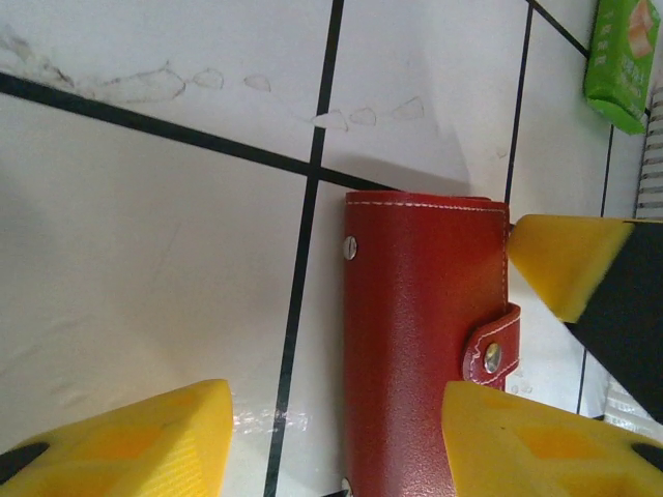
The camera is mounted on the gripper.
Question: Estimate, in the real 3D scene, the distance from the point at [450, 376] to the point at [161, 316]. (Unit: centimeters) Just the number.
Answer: 8.5

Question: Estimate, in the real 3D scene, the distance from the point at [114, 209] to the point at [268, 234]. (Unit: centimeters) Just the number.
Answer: 3.8

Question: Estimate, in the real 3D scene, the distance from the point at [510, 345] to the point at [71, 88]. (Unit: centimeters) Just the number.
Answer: 14.6

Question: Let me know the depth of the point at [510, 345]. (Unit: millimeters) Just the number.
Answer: 143

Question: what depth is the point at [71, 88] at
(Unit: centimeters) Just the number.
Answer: 8.2

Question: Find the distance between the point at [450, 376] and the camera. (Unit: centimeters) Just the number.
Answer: 12.5

